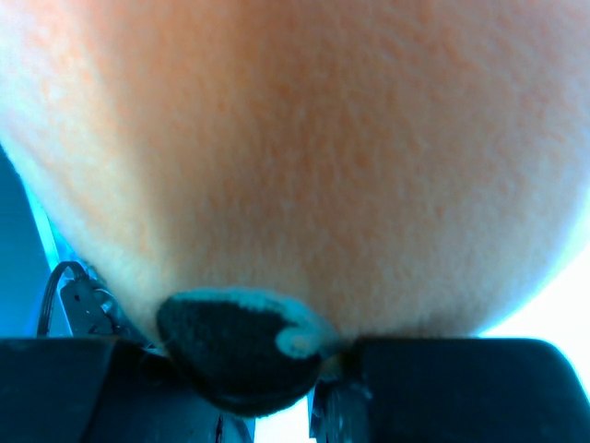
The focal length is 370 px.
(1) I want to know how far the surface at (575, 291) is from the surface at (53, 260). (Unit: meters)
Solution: They're about 0.353 meters apart.
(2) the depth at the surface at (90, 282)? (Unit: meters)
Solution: About 0.275 meters.
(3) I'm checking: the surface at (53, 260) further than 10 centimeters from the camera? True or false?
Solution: true
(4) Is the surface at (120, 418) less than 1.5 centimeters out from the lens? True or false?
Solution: false
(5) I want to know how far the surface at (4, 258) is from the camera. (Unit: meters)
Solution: Somewhere near 0.275 meters.
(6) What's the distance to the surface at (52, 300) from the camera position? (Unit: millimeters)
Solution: Roughly 284 millimeters.
